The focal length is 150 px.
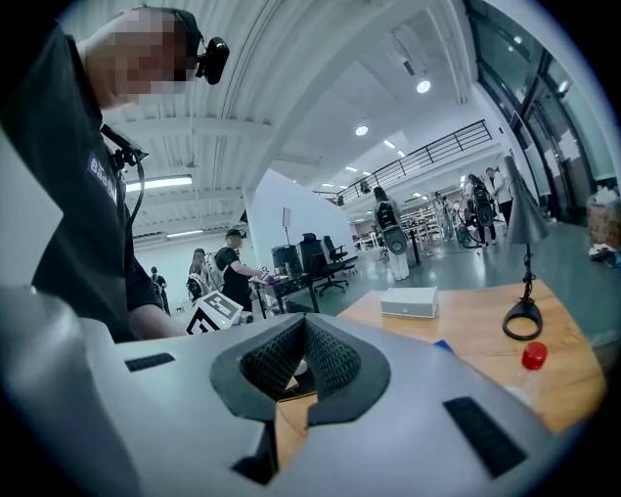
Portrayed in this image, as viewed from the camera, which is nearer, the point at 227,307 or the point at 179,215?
the point at 227,307

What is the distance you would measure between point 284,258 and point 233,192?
1.914 metres

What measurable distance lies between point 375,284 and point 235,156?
3111 millimetres

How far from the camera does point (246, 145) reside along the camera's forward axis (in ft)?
6.082

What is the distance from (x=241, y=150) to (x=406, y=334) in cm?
276.9

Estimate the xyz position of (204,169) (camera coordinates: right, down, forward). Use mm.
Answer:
(-1817, -1345, 2030)

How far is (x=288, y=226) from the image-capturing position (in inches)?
121.83

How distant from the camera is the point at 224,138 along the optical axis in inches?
61.98

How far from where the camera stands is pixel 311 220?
3876 mm

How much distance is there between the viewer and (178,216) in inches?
127.10

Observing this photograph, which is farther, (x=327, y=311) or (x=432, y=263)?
(x=432, y=263)

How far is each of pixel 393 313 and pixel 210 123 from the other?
93.03 inches

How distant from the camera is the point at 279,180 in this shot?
11.257 feet

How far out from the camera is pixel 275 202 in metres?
3.296

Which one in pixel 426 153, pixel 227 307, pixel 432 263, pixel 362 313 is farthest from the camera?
pixel 426 153

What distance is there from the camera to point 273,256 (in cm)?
306.3

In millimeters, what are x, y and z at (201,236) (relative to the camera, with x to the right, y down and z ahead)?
(-3200, -345, 3775)

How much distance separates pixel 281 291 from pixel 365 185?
4983 mm

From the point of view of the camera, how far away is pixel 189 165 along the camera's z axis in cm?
146.4

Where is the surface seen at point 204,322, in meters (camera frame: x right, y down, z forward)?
(-0.147, 0.104, 0.168)

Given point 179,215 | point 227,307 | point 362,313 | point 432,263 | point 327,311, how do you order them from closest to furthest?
1. point 227,307
2. point 362,313
3. point 327,311
4. point 432,263
5. point 179,215

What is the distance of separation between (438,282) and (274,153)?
2.912 metres

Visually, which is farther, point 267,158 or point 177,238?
point 177,238
